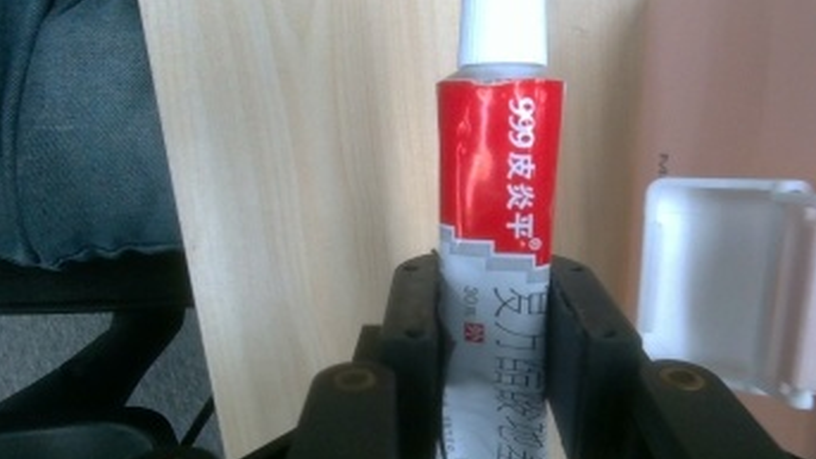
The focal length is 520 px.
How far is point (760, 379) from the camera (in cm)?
11.0
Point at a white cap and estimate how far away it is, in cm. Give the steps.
Position in the image: (503, 17)
Opposite edges: (462, 21), (545, 21)
Span in pixels = 545 − 462 = 83 px
Real span ≈ 1.1 cm
Depth = focal length × real span / span in pixels = 520 × 1.1 / 83 = 6.9 cm
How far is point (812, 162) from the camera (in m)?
0.10
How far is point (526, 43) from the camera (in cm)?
6.7
